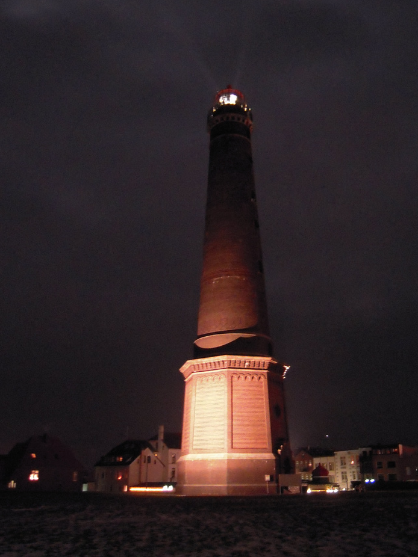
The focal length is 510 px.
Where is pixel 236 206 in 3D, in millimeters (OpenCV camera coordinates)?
(1789, -4721, 32883)

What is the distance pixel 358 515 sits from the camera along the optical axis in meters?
10.6

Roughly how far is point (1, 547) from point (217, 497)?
51.7ft

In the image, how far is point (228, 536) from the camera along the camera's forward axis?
8283 millimetres

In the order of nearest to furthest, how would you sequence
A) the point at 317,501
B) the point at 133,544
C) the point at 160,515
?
the point at 133,544, the point at 160,515, the point at 317,501

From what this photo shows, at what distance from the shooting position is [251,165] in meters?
35.8

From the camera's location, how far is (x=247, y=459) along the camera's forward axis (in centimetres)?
2675

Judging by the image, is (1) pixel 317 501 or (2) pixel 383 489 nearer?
(1) pixel 317 501

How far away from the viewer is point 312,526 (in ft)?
29.9

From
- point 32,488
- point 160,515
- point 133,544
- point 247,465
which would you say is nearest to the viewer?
point 133,544

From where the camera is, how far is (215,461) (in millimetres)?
26956

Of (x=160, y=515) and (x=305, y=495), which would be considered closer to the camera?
(x=160, y=515)

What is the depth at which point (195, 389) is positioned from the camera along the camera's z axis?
28982 millimetres

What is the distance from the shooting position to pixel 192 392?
29355 millimetres

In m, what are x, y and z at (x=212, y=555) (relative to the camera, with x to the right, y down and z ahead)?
(0.05, 3.65, 6.83)

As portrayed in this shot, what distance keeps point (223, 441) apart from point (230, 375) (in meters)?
3.44

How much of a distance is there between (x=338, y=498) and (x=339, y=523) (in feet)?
29.9

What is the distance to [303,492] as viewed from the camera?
28991 millimetres

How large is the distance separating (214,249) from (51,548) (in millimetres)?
25576

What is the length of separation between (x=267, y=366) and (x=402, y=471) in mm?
54979

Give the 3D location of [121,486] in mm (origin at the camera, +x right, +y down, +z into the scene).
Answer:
(-10748, 25573, 63853)

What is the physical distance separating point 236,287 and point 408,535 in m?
23.2

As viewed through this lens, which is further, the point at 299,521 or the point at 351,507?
the point at 351,507
